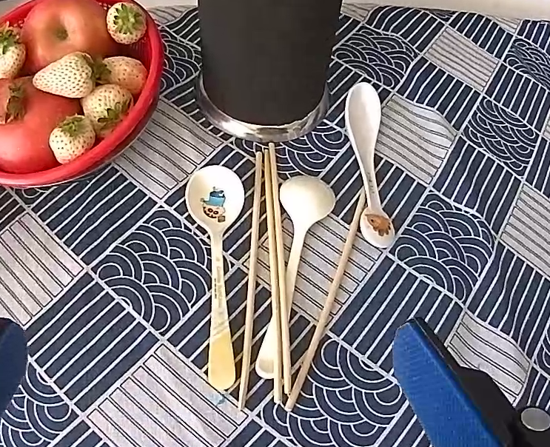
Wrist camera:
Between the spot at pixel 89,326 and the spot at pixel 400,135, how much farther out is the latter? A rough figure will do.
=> Around 10 centimeters.
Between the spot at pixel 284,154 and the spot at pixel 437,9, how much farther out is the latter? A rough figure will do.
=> Around 12 centimeters.
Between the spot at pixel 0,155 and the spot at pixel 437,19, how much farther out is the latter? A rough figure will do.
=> Around 20 centimeters.
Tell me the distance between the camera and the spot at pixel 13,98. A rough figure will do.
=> Around 25 centimeters.
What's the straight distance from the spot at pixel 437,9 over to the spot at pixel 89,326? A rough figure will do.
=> Around 49 centimeters.
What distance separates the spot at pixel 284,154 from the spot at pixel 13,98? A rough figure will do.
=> Around 21 centimeters.
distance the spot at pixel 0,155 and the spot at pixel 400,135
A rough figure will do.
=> Around 32 centimeters.
